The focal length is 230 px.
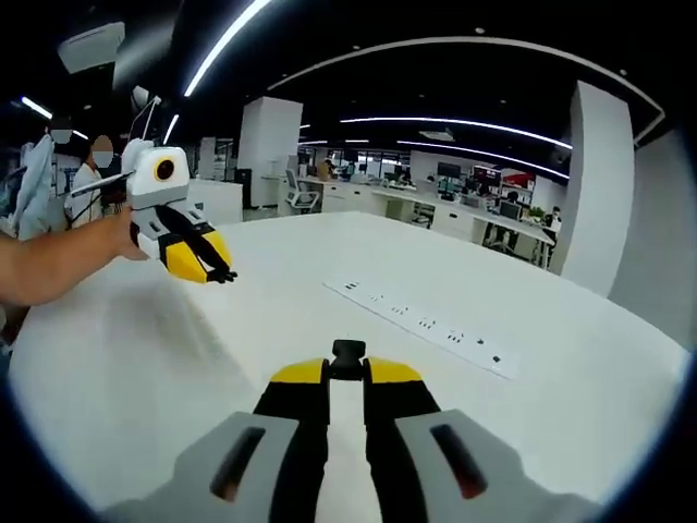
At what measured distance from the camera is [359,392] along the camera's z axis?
0.169 m

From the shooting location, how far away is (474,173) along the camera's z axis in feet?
13.184

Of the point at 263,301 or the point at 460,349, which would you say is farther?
the point at 263,301

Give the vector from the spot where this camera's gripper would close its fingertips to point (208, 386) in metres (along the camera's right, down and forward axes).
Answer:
(-0.129, 0.052, 0.018)

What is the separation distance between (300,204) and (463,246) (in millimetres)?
2803

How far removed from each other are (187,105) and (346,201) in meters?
4.608

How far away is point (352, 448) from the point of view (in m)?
0.119

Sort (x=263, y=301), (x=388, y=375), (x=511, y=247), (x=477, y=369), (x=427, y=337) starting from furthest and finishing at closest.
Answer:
(x=511, y=247) > (x=263, y=301) > (x=427, y=337) > (x=477, y=369) > (x=388, y=375)

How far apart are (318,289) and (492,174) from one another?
16.157 feet

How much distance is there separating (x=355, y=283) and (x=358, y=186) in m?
2.490

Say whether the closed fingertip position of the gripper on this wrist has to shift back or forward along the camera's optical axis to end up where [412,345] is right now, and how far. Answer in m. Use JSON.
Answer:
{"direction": "forward", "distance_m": 0.102}

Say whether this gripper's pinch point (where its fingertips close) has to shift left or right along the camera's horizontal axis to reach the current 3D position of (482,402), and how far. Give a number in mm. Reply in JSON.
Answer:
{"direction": "right", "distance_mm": 113}

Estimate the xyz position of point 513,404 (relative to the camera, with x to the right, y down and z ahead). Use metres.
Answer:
(0.159, 0.139, 0.142)

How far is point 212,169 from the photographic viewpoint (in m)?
4.569

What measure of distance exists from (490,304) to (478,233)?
2.138 metres

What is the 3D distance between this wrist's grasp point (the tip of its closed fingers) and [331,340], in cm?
11.1

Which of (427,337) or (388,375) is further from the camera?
(427,337)

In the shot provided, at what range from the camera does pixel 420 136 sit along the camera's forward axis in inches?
177.25

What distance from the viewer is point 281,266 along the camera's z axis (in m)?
0.387

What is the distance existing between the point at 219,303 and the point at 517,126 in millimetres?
4824

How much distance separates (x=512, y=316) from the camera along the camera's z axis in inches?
11.38

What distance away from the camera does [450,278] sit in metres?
0.412

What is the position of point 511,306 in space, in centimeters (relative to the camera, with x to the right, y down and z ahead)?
(28.5, 8.2, 31.9)

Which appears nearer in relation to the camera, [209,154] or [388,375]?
[388,375]

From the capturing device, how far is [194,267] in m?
0.159

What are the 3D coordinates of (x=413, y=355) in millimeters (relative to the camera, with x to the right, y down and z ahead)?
(68, 100, 216)

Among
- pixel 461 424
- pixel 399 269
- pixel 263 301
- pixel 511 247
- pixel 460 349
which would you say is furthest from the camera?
pixel 511 247
